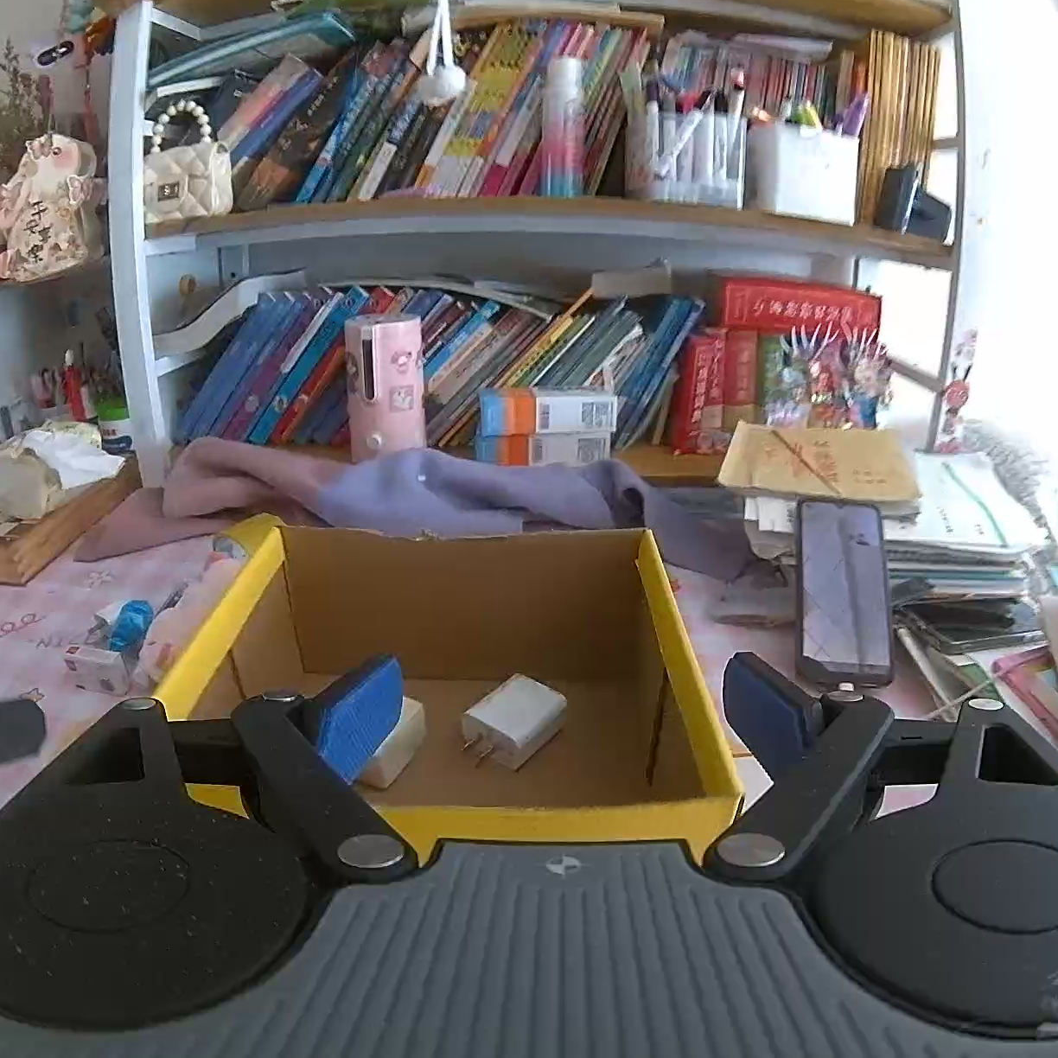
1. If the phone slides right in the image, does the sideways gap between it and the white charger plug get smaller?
no
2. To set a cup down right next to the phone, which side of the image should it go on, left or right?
right
